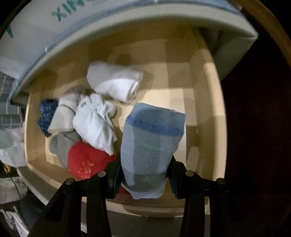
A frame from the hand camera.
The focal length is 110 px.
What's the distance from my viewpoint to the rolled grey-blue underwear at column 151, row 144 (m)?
About 0.079 m
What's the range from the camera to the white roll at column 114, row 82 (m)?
About 0.154 m
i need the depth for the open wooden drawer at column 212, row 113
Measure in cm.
About 10.3 cm
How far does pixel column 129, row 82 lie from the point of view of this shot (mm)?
About 153 mm
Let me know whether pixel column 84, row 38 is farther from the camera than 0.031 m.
Yep
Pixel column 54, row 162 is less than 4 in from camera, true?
Nope
